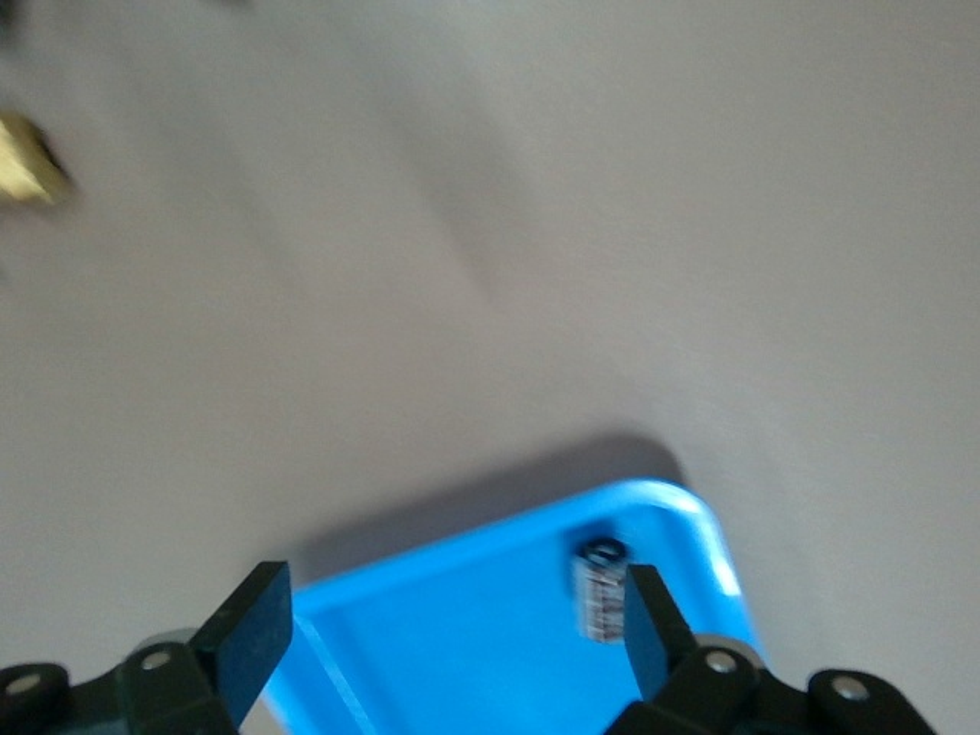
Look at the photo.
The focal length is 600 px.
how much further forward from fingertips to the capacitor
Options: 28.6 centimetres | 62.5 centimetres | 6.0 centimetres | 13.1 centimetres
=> 13.1 centimetres
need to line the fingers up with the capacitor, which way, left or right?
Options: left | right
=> right
